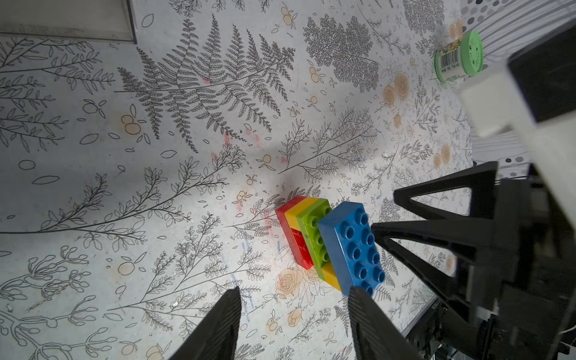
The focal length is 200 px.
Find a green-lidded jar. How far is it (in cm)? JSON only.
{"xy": [459, 60], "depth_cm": 35.1}
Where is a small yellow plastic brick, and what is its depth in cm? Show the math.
Pixel: (298, 208)
Edge pixels: (290, 227), (306, 197)
Apparent size = √((306 - 290)² + (227 - 197)²) = 34 px
Physical size ≈ 3.1 cm
Depth = focal length × physical size / apparent size = 200 × 3.1 / 34 = 18.2 cm
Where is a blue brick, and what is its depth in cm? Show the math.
Pixel: (345, 226)
Edge pixels: (329, 258), (374, 242)
Apparent size = √((374 - 329)² + (258 - 242)²) = 48 px
Physical size ≈ 3.4 cm
Depth = focal length × physical size / apparent size = 200 × 3.4 / 48 = 14.2 cm
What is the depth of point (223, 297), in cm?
8.5
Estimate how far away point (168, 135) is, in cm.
15.7
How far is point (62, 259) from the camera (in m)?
0.127
